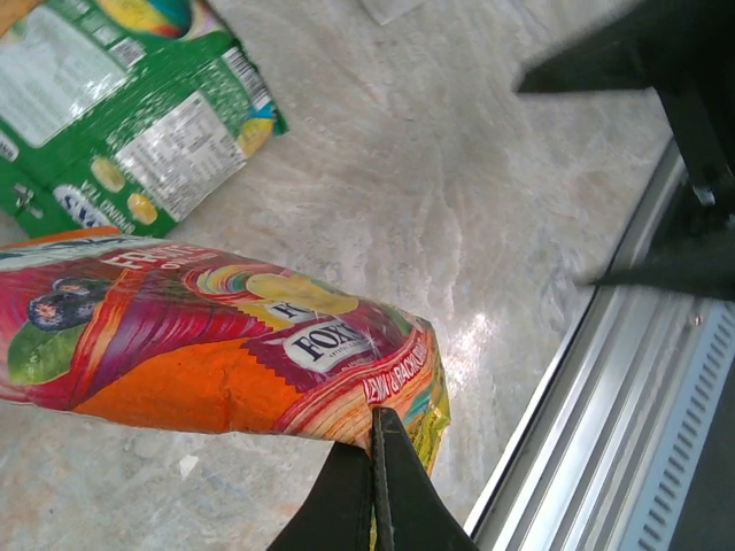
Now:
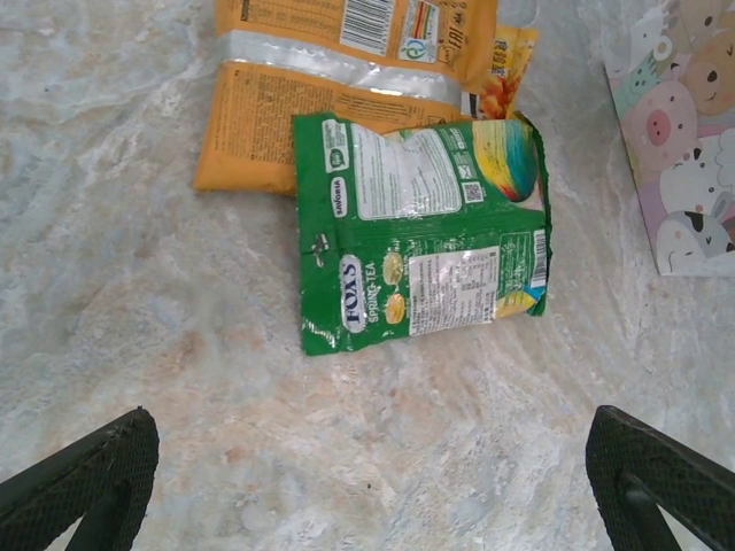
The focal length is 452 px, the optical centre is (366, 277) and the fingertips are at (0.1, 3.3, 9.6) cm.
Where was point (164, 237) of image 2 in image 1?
out of view
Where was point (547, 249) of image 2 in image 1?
[250, 65]
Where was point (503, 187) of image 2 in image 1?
[157, 29]
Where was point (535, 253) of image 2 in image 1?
[239, 75]
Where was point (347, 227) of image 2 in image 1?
[32, 164]
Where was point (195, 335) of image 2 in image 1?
out of view
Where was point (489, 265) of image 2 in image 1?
[202, 114]
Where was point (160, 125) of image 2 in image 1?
out of view
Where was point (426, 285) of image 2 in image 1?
[154, 169]
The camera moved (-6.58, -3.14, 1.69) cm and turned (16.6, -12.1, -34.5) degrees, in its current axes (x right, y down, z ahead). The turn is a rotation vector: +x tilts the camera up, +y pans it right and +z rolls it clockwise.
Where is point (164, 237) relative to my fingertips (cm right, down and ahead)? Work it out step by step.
Same point in image 1: out of view, so can't triangulate
Depth ~ 25.7 cm
Right of the camera = (x - centre x) * depth / focal length = (164 - 366) * 25.7 / 452 = -11.5 cm
Down from the camera = (y - centre y) * depth / focal length = (237 - 277) * 25.7 / 452 = -2.3 cm
Offset = (right, down, depth) - fingertips = (-11.5, -2.3, 25.7) - (0.1, 3.3, 9.6) = (-11.6, -5.6, 16.1) cm
Between the fingers? no
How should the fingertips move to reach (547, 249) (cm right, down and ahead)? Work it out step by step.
Same point in image 1: (250, 65)
Lens distortion: small
Without the rotation = (250, 65) rotated by (-16.6, 12.1, 34.5) degrees = (439, 205)
Parallax in x = 439 - 547 = -108 px
Pixels from centre = 439 - 366 = 73 px
Depth = (focal length * move right - pixels from centre * move ahead) / parallax = (452 * (-6.58) - 73 * 1.69) / (-108) = (-2974.16 - 123.37) / (-108) = -3097.53 / (-108) = 28.7 cm
Right of the camera = (x - centre x) * depth / focal length = (547 - 366) * 28.7 / 452 = 11.5 cm
Down from the camera = (y - centre y) * depth / focal length = (249 - 277) * 28.7 / 452 = -1.8 cm
Offset = (right, down, depth) - fingertips = (11.5, -1.8, 28.7) - (0.1, 3.3, 9.6) = (11.4, -5.1, 19.1) cm
Between the fingers? no
